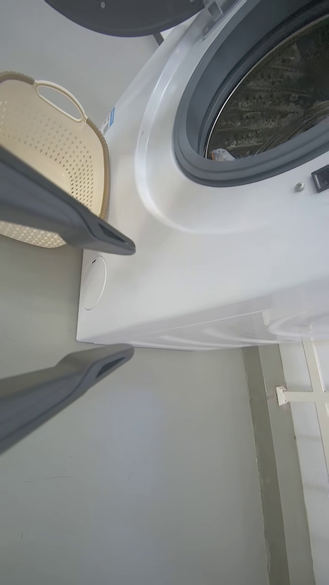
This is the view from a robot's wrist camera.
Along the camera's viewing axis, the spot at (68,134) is 0.47m out.
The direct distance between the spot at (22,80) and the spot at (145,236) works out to 0.36m.
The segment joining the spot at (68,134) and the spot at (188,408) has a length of 0.75m.
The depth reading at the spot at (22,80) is 0.37m.
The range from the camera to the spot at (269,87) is 0.44m.
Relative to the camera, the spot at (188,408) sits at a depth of 0.65m.
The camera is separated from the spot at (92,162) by 0.49m.
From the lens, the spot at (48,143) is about 0.48m away.
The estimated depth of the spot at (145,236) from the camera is 0.33m.
